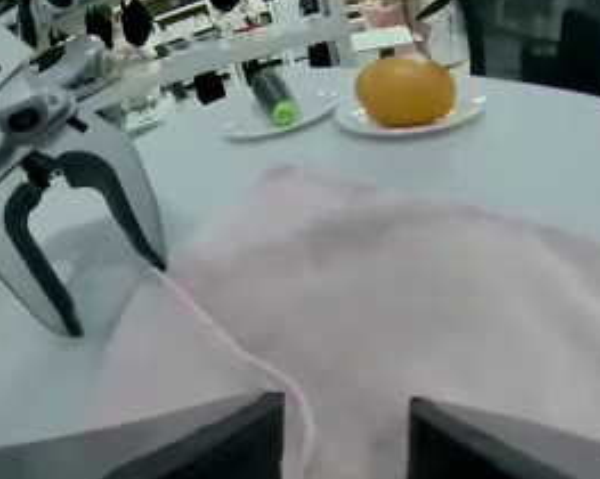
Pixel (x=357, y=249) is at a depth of 8 inches.
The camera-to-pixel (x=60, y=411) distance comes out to 6 inches.
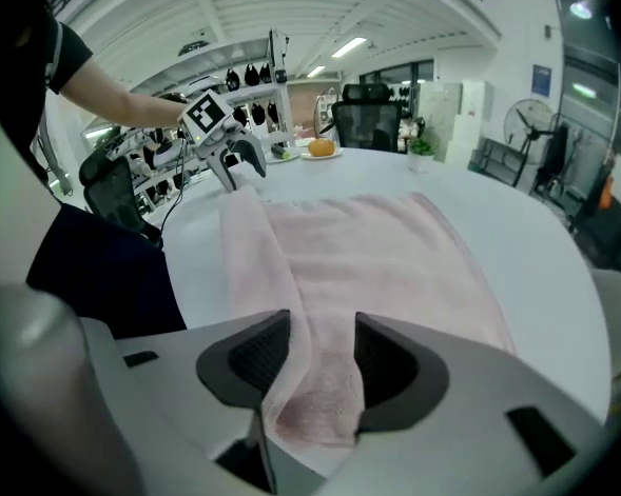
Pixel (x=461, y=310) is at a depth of 4 inches.
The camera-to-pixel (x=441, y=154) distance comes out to 84 inches.
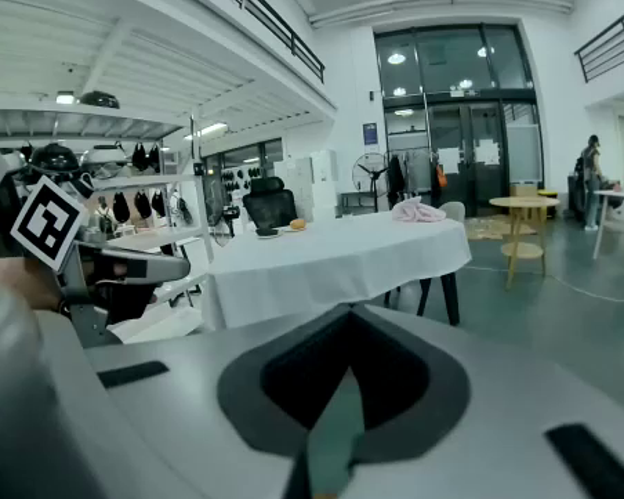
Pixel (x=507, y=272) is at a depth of 58 inches.
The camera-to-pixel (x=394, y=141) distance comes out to 145 inches.
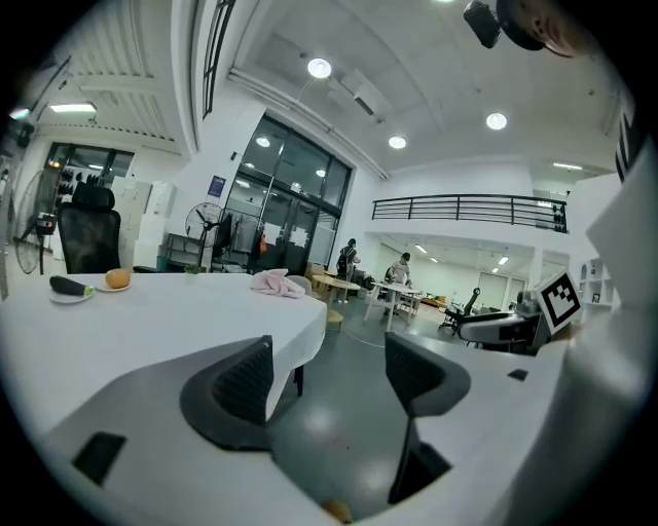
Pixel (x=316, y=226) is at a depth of 186 inches.
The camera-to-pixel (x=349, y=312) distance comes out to 118 inches.
